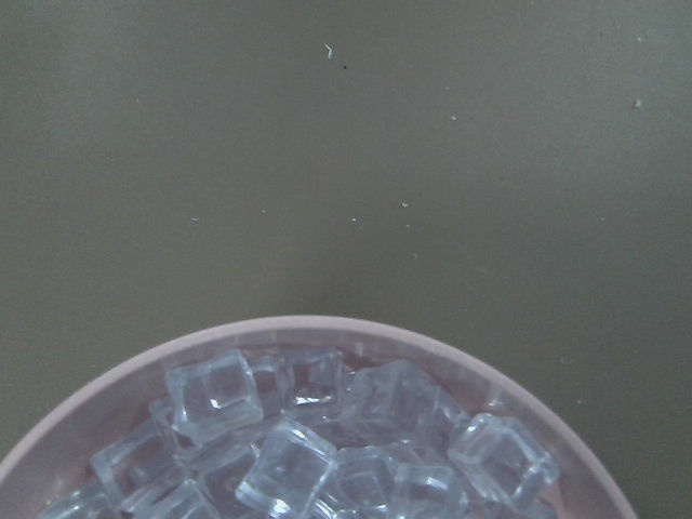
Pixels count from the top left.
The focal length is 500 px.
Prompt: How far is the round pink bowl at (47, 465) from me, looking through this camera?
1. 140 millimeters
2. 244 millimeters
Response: 1

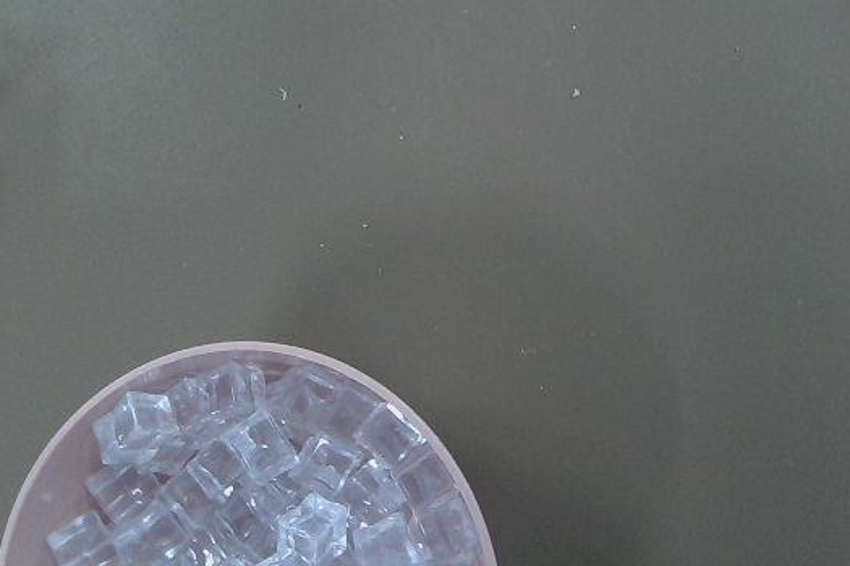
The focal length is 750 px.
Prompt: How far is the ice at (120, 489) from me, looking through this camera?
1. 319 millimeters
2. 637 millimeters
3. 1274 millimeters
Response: 1

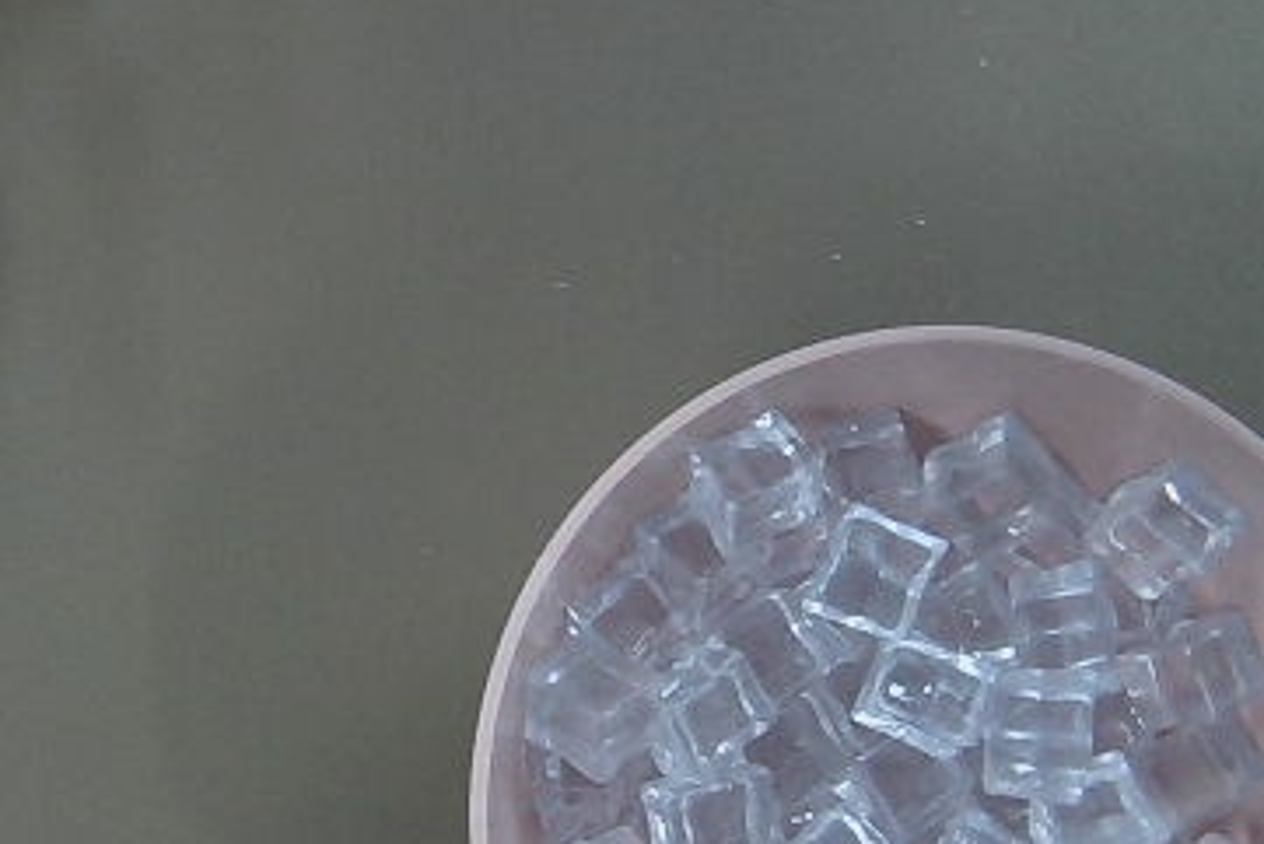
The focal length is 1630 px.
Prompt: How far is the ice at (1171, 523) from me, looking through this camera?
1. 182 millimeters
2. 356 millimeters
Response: 2

